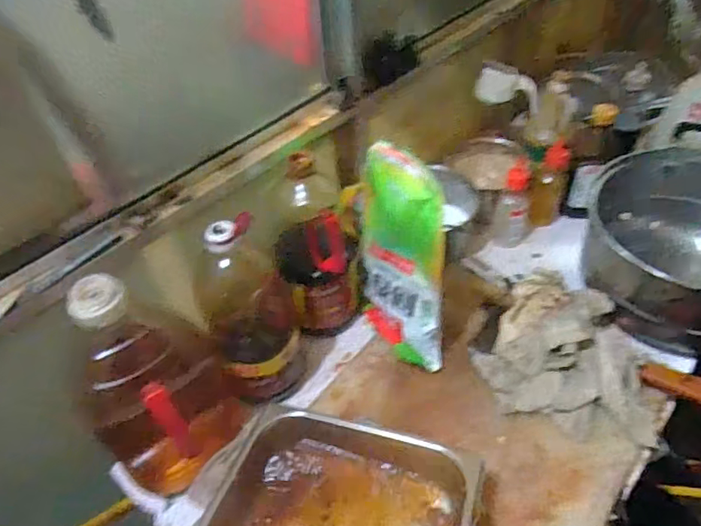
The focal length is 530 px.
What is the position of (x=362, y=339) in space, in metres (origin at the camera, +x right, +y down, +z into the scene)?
(0.018, 0.113, 0.791)

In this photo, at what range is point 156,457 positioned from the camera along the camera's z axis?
64.0cm

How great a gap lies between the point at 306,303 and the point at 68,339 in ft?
0.988

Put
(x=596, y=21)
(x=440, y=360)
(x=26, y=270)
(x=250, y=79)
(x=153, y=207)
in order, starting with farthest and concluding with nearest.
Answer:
(x=596, y=21) → (x=250, y=79) → (x=440, y=360) → (x=153, y=207) → (x=26, y=270)

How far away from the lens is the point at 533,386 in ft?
2.234

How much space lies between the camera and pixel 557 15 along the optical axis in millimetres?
1224

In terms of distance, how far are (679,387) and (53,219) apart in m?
0.757

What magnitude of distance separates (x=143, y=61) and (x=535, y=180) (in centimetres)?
70.6

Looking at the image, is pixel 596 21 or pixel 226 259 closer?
pixel 226 259

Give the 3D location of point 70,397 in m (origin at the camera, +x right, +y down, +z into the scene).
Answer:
(-0.341, 0.164, 0.647)

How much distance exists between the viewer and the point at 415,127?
94.2cm

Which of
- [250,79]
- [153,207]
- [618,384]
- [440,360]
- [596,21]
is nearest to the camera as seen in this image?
[153,207]

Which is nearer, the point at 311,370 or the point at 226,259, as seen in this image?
the point at 226,259

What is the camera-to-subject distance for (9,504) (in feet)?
2.080

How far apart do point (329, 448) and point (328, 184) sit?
1.246ft

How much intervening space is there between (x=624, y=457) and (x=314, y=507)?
1.210 feet

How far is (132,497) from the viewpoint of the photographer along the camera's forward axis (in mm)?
654

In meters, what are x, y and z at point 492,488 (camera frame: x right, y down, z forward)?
(0.163, 0.259, 0.612)

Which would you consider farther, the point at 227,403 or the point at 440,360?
the point at 440,360

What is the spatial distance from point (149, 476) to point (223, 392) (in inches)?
5.23

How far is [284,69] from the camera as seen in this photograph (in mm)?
1033

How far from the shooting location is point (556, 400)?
0.663 m

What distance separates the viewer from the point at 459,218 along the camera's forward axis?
0.917 meters
